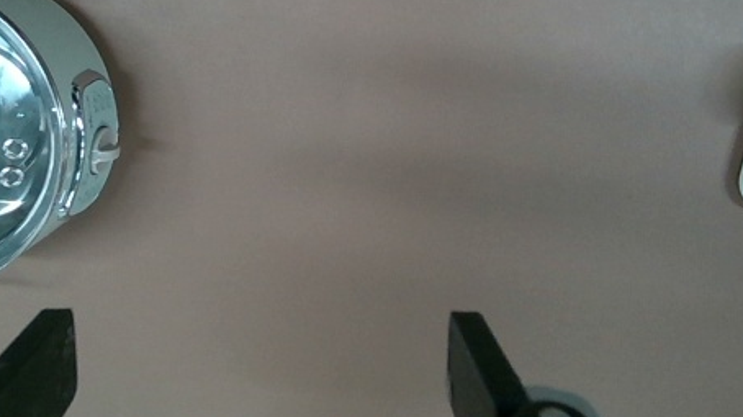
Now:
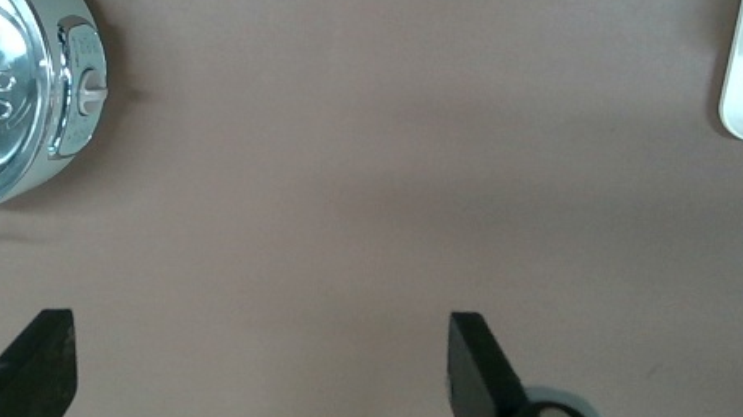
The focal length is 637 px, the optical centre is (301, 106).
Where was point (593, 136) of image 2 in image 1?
[610, 201]
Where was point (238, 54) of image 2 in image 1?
[253, 106]
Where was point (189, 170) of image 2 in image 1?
[198, 221]
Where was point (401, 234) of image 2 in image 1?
[412, 292]
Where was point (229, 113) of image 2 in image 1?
[242, 165]
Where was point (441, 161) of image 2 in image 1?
[455, 220]
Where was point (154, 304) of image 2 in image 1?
[158, 353]
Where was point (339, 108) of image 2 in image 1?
[355, 164]
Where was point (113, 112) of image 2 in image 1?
[122, 159]
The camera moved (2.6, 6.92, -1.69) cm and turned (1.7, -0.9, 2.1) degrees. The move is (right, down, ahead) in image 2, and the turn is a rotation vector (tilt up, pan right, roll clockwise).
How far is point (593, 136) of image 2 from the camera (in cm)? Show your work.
In image 1: (610, 201)
Lens distortion: small
Without the rotation = (610, 201) rotated by (-1.7, 0.9, -2.1) degrees = (628, 209)
Shift in y = 209 − 136 = 73 px
Pixels from centre = 209 − 106 = 103 px
Depth = (focal length × move down − pixels from centre × move ahead) / shift = (637 × 6.92 − 103 × (-1.69)) / 73 = (4408.04 − (-174.07)) / 73 = 4582.11 / 73 = 62.8 cm
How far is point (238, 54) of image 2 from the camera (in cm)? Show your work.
In image 1: (253, 106)
Lens distortion: small
Without the rotation = (253, 106) rotated by (-1.7, 0.9, -2.1) degrees = (263, 126)
Shift in y = 126 − 54 = 72 px
Pixels from centre = 126 − 106 = 20 px
Depth = (focal length × move down − pixels from centre × move ahead) / shift = (637 × 6.92 − 20 × (-1.69)) / 72 = (4408.04 − (-33.8)) / 72 = 4441.84 / 72 = 61.7 cm
